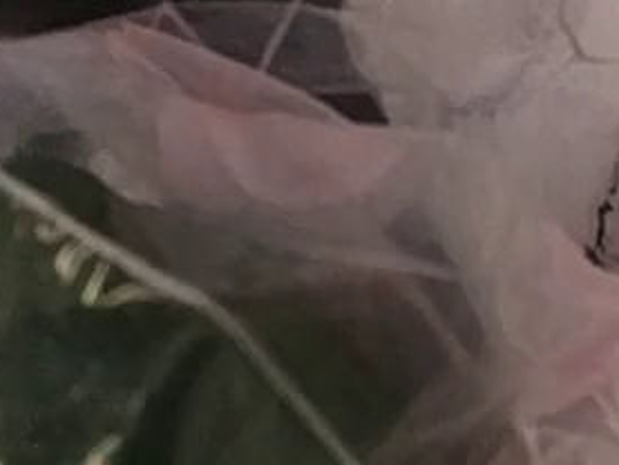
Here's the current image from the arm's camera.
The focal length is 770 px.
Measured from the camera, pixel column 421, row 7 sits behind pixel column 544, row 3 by 25 millimetres.
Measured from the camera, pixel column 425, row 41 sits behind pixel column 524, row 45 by 21 millimetres.
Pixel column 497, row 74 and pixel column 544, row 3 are 15 millimetres apart.
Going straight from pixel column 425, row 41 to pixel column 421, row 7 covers 9 millimetres.
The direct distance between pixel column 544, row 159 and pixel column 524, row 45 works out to 22 millimetres.
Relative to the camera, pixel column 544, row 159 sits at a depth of 112 millimetres.
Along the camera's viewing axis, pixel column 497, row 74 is 125 millimetres out.
